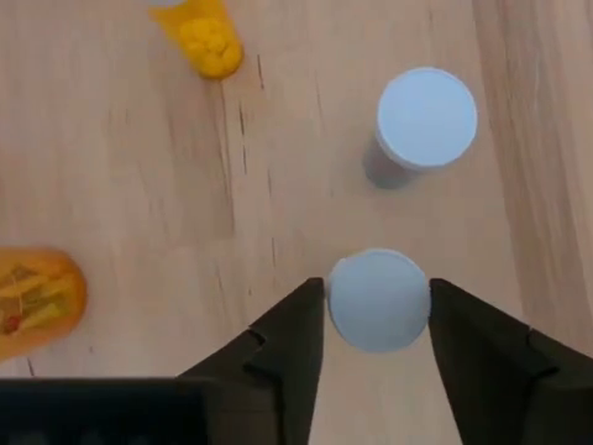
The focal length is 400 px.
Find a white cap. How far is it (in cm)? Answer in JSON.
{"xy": [426, 125], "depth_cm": 10.3}
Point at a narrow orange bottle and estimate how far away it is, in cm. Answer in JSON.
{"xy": [17, 286], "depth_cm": 13.1}
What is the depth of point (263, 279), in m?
0.16
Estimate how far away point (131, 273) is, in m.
0.16
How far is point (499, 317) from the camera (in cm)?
8.1
